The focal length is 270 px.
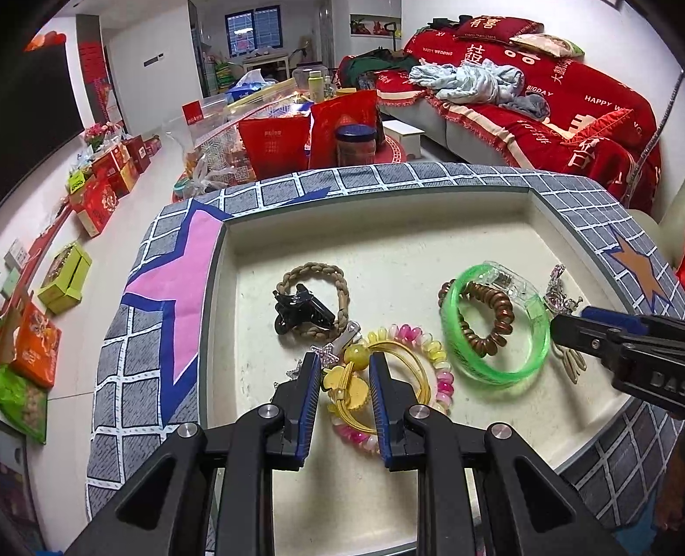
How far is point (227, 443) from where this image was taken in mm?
66

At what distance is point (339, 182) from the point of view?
277mm

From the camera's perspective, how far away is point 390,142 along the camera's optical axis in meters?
0.85

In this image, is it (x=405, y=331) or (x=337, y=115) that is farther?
(x=337, y=115)

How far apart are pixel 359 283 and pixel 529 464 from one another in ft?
0.49

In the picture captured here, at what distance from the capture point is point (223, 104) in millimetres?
562

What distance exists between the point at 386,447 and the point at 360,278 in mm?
128

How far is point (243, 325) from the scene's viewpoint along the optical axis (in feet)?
0.54

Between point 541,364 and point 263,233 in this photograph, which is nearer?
point 541,364

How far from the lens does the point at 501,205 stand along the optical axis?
0.722 feet

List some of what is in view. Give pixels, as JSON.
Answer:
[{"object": "red sofa cover", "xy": [574, 107]}]

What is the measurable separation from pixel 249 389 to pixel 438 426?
10.7 cm

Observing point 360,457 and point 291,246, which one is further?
point 291,246

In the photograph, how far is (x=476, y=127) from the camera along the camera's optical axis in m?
1.01

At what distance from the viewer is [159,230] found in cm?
24.4

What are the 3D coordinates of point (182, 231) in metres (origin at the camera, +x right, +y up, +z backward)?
(-0.164, 0.049, -0.238)

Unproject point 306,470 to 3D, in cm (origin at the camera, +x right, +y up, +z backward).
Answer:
(-1.8, -9.4, -10.6)

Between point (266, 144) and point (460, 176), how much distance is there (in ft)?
1.39
